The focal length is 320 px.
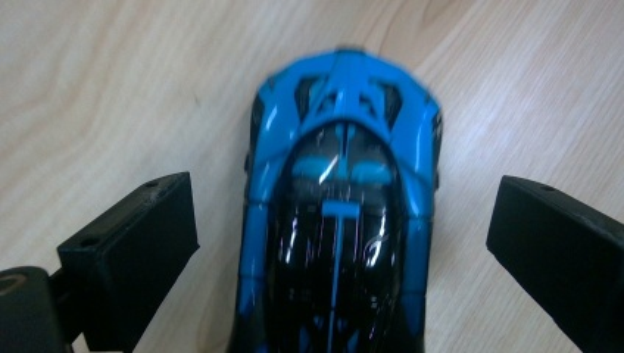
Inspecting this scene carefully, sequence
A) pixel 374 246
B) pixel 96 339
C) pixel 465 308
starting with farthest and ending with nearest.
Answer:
pixel 465 308 > pixel 374 246 > pixel 96 339

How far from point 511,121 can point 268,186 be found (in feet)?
0.340

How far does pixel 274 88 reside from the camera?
113 mm

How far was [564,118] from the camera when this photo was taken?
0.428 ft

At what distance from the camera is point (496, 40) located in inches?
5.33

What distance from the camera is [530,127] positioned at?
13.1cm

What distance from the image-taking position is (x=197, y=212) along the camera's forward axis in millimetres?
131

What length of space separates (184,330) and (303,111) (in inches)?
3.86

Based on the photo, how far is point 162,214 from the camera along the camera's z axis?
78mm

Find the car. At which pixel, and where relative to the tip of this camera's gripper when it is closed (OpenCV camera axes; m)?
(342, 221), offset (-0.001, 0.007, -0.013)

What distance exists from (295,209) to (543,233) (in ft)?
0.216

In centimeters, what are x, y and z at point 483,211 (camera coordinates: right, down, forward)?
(7.0, 1.4, 12.7)

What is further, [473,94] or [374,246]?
[473,94]

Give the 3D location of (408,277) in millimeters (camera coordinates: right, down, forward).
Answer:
(31, 32, 102)

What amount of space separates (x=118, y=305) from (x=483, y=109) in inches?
5.54

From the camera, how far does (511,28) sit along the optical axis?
0.446ft

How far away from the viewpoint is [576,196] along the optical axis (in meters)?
0.127

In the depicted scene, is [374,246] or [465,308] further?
[465,308]
